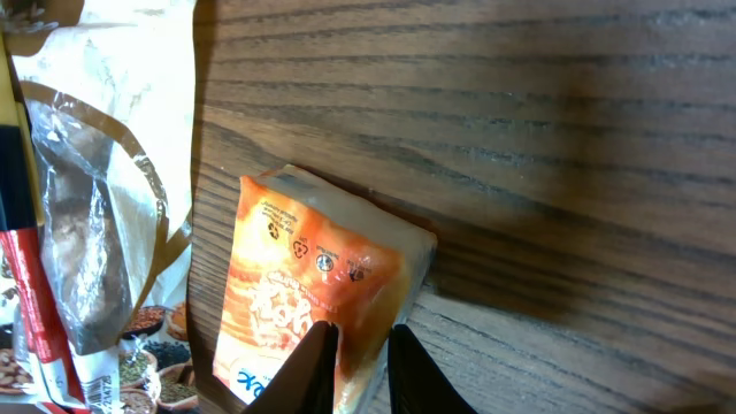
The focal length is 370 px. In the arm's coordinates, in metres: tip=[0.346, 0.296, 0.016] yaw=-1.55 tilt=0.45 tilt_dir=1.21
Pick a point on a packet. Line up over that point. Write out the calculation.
Packet: pixel (330, 259)
Where the gripper would land: (364, 342)
Gap right in the picture: about -0.010 m
Gap up in the picture: about 0.021 m
Picture right, in the arm's axes = (cos(yaw), sin(yaw)) = (cos(-1.55), sin(-1.55)) = (0.021, -1.000)
Picture up, in the arm's axes = (-sin(yaw), cos(yaw)) = (1.000, 0.021)
Move = gap right * picture right + gap up * picture up = -0.010 * (0.021, -1.000) + 0.021 * (1.000, 0.021) = (0.021, 0.010) m
Goal = tip + move = (0.346, 0.296) + (0.021, 0.010) = (0.367, 0.306) m
Distance to move = sqrt(0.021^2 + 0.010^2) = 0.023 m
Already lined up (within 0.02 m)? 0.023 >= 0.02, so no
